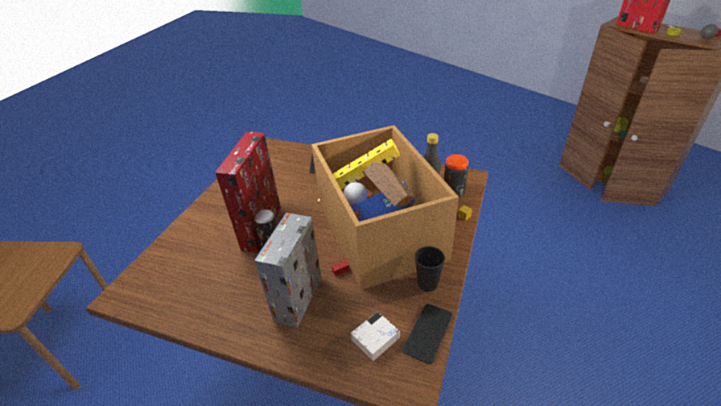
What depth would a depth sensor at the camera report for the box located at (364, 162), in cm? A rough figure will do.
115 cm, roughly.

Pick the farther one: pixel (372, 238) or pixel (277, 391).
Pixel (277, 391), by depth.

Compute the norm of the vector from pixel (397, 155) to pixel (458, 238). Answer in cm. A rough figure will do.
Somewhere around 30 cm.

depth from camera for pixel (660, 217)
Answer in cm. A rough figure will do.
Maybe 241 cm.

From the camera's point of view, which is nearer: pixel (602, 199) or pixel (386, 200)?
Pixel (386, 200) is closest.

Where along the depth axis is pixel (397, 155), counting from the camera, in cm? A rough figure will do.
About 115 cm.

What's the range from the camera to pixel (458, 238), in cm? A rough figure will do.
121 cm.

